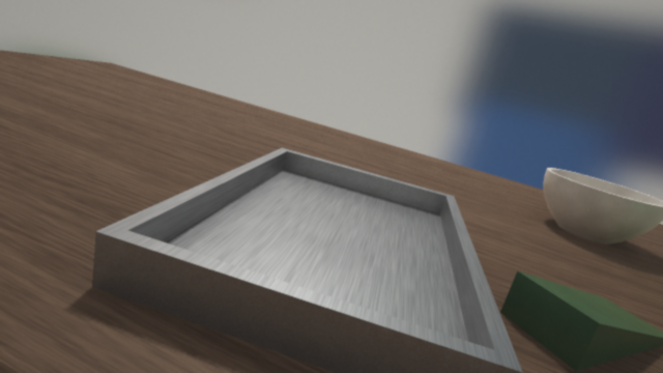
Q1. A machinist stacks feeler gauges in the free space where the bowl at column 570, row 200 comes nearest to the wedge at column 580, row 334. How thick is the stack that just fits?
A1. 13.3 cm

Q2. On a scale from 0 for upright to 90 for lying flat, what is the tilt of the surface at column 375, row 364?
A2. 0°

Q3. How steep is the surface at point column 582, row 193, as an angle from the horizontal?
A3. 83°

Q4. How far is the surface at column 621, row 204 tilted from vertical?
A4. 6°

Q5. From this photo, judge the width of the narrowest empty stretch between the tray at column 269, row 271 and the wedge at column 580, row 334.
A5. 1.9 cm

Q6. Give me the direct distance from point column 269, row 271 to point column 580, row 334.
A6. 14.5 cm

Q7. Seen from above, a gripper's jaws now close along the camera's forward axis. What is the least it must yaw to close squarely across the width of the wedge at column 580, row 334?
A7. 27°

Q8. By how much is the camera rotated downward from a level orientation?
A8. 16°

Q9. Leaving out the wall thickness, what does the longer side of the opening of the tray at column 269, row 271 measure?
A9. 20.9 cm

